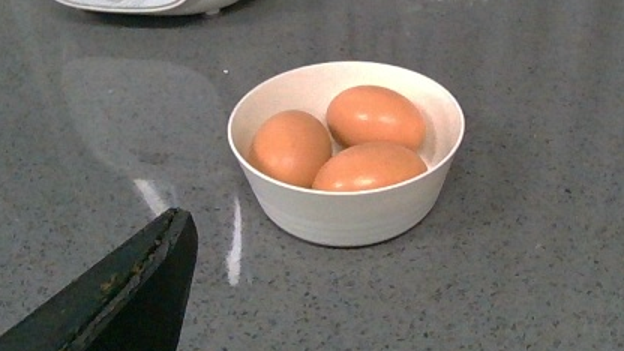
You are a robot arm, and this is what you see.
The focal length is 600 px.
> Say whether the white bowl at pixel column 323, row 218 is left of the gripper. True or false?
True.
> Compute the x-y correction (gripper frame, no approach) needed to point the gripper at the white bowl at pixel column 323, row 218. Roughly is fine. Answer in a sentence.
The in-plane displacement from the gripper axis to the white bowl at pixel column 323, row 218 amounts to 0.03 m left and 0.12 m down.
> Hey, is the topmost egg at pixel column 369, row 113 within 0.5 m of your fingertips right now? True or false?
True.
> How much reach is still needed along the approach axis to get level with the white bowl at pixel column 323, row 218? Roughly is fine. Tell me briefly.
Approximately 0.13 m.
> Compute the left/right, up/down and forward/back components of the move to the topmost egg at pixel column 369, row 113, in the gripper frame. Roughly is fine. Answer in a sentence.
Shift 0.01 m left, 0.10 m down and 0.20 m forward.
